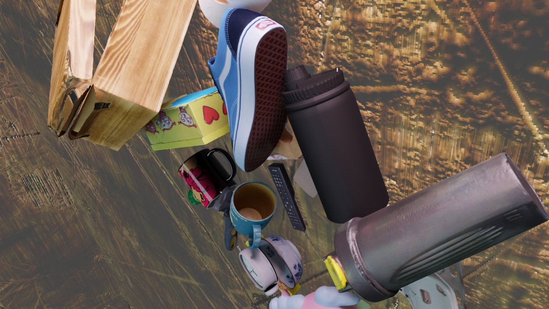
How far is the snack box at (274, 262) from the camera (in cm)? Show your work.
Opposite edges: (263, 237), (292, 289)
Actual size across the line of sight ≈ 12.8 cm
Size in pixels = √((292 - 263)² + (289 - 237)²) = 60 px
Focal length ≈ 390 px
Distance = focal length × actual size / size in pixels = 390 × 12.8 / 60 = 83.2 cm
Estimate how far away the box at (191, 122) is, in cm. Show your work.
Opposite edges: (145, 133), (227, 110)
Actual size across the line of sight ≈ 15.0 cm
Size in pixels = √((227 - 145)² + (133 - 110)²) = 85 px
Distance = focal length × actual size / size in pixels = 390 × 15.0 / 85 = 68.8 cm
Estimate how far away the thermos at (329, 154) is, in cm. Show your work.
Opposite edges: (302, 65), (354, 217)
Actual size across the line of sight ≈ 20.4 cm
Size in pixels = √((354 - 302)² + (217 - 65)²) = 161 px
Distance = focal length × actual size / size in pixels = 390 × 20.4 / 161 = 49.4 cm
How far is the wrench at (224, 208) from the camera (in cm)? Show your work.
Opposite edges: (225, 187), (229, 250)
Actual size across the line of sight ≈ 14.1 cm
Size in pixels = √((229 - 225)² + (250 - 187)²) = 63 px
Distance = focal length × actual size / size in pixels = 390 × 14.1 / 63 = 87.3 cm
